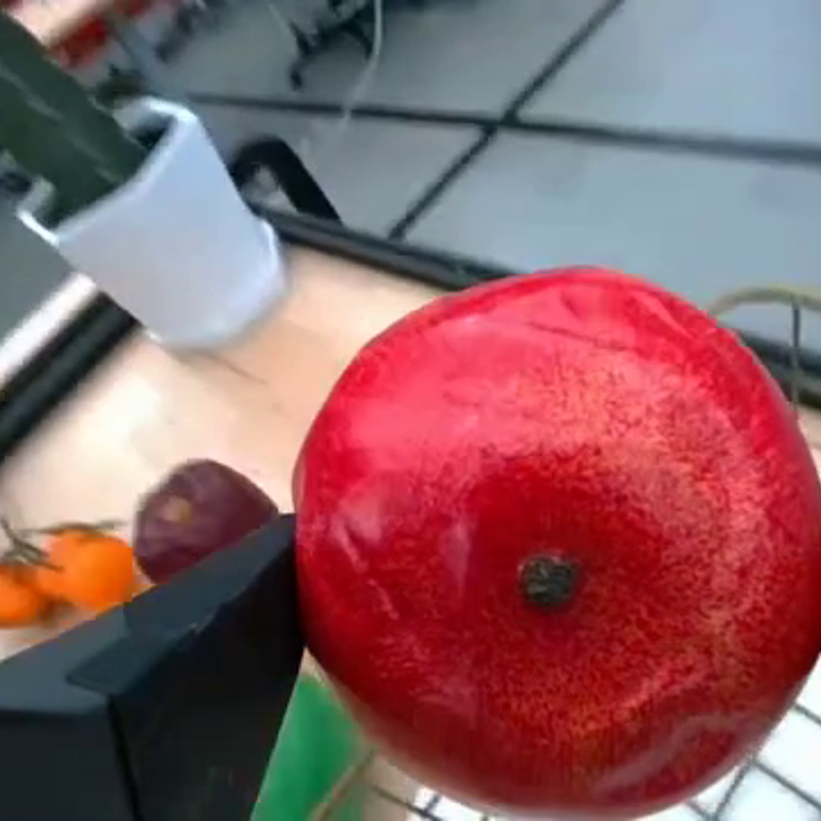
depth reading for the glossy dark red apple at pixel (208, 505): 35.2cm
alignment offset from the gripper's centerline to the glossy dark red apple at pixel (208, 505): 14.1cm to the left, 10.8cm down
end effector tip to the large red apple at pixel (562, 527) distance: 2.9cm
